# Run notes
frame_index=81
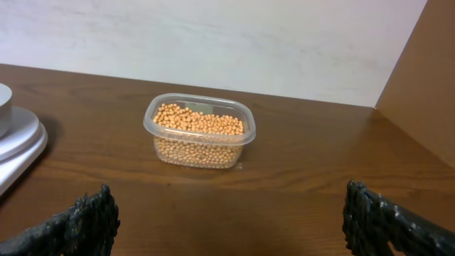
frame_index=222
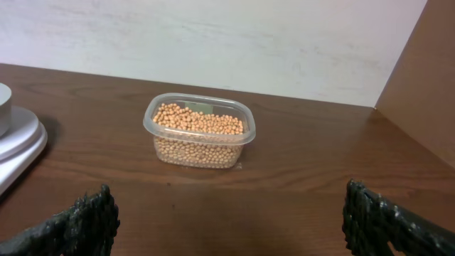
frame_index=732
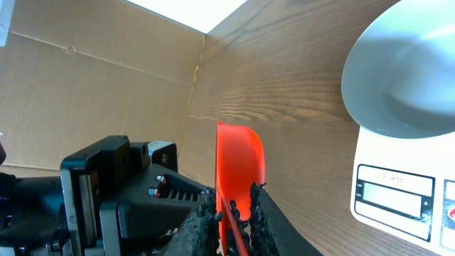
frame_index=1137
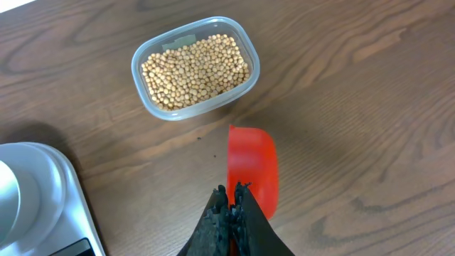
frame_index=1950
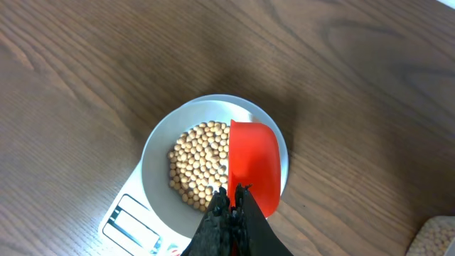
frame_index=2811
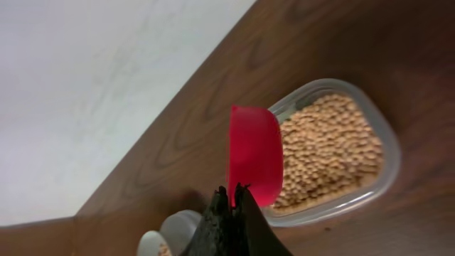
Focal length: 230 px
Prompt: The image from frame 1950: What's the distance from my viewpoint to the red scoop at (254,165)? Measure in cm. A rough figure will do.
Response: 12 cm

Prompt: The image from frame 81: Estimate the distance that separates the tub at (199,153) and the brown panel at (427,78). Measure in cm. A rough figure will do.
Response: 59 cm

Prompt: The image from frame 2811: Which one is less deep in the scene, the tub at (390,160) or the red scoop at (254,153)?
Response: The red scoop

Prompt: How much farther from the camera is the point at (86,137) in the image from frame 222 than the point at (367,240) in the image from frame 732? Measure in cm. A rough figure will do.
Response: 12 cm

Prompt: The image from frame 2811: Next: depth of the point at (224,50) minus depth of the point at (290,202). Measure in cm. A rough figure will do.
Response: 18 cm

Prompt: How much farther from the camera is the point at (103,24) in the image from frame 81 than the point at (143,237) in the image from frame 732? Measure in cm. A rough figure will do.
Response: 38 cm

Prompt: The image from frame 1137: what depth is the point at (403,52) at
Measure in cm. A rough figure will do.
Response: 40 cm

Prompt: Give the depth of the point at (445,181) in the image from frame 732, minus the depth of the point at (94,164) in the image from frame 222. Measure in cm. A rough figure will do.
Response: -13 cm

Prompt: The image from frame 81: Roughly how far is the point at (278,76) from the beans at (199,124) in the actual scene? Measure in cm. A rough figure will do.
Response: 34 cm

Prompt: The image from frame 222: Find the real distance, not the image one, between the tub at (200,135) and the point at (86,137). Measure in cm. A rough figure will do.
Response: 20 cm

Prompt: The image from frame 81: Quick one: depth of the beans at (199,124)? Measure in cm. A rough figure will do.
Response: 36 cm

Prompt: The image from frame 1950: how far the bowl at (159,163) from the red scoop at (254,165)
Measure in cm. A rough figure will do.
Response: 13 cm

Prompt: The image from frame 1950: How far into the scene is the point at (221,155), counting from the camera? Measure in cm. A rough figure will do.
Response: 23 cm

